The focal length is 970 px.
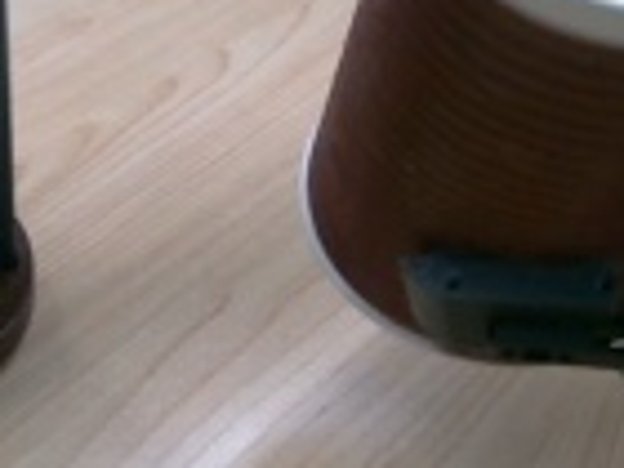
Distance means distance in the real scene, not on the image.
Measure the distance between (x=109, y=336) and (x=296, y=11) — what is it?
0.229 metres

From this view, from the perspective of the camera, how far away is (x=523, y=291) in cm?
17.8

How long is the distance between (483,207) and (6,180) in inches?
5.65

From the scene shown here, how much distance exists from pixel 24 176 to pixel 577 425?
198mm

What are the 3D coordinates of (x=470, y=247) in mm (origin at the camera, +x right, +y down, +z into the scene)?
(29, 3, 186)

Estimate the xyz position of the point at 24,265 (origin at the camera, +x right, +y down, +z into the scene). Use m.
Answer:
(-0.086, 0.009, 0.282)

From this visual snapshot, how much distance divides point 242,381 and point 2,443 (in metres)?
0.070

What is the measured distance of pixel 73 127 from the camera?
0.361 meters

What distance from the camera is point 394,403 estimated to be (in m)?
0.278

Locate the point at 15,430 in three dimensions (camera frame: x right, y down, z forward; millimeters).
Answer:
(-79, 52, 249)

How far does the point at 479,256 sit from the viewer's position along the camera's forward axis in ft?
0.610

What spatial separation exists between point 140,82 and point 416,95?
242 mm

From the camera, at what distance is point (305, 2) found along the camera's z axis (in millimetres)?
469

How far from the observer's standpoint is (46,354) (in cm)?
27.2

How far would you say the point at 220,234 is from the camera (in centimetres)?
32.5

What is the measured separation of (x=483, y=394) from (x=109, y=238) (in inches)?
5.06

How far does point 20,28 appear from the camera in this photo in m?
0.410

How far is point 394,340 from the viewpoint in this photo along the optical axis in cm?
29.8

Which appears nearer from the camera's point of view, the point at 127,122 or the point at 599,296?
the point at 599,296
